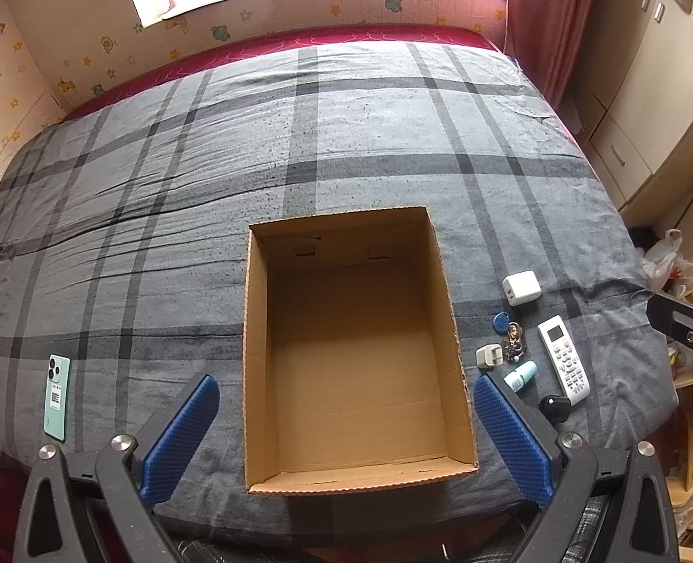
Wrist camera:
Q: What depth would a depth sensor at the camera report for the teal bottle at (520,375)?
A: 35.1 cm
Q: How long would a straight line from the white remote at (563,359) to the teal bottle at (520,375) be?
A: 8.4 cm
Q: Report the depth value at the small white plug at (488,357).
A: 36.3 cm
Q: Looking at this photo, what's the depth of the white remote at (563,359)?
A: 35.8 cm
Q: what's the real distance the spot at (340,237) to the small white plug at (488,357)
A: 24.7 cm
